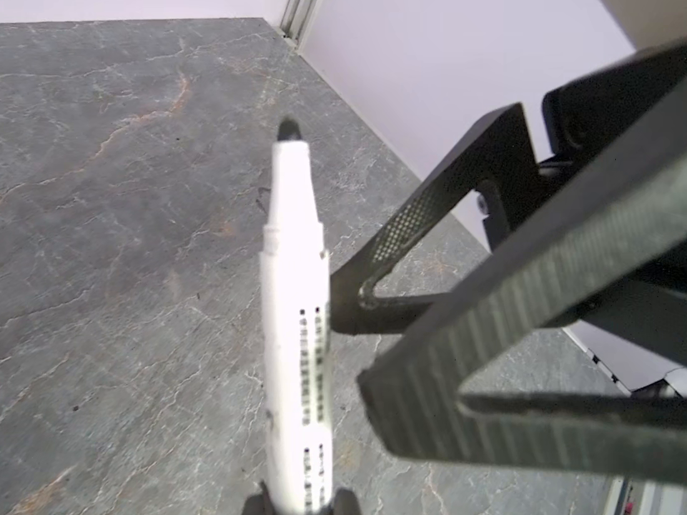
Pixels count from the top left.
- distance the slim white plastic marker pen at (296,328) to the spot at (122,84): 45.7 centimetres
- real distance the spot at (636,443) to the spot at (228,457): 25.8 centimetres
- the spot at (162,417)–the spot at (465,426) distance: 25.3 centimetres
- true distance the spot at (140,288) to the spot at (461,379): 29.9 centimetres
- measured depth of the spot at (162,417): 26.5 centimetres
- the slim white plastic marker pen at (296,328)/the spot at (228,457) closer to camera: the slim white plastic marker pen at (296,328)
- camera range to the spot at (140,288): 31.0 centimetres
